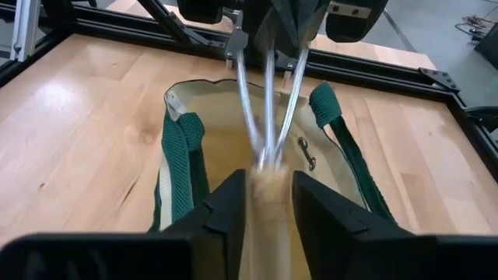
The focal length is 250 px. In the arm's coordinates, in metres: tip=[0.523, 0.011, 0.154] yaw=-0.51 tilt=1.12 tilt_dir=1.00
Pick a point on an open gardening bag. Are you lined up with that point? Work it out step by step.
Open gardening bag: at (187, 140)
Going straight down, the gripper lands at: (272, 182)
Gap right in the picture ≈ -0.044 m
Gap up in the picture ≈ 0.042 m
Picture right, in the arm's axes = (cos(yaw), sin(yaw)) = (cos(-0.51), sin(-0.51)) = (0.873, -0.488)
Picture up, in the arm's axes = (-sin(yaw), cos(yaw)) = (0.488, 0.873)
Move = gap right × picture right + gap up × picture up = -0.044 × (0.873, -0.488) + 0.042 × (0.488, 0.873) = (-0.018, 0.058) m
Goal = tip + move = (0.523, 0.011) + (-0.018, 0.058) = (0.505, 0.069) m
Length of the move = √((-0.018)² + 0.058²) = 0.061 m
Lined up (within 0.02 m)? 0.061 ≥ 0.02, so no
